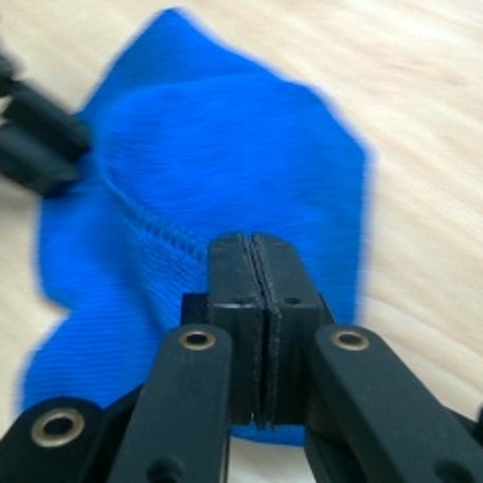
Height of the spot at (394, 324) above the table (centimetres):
0
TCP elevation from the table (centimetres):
6
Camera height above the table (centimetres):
15
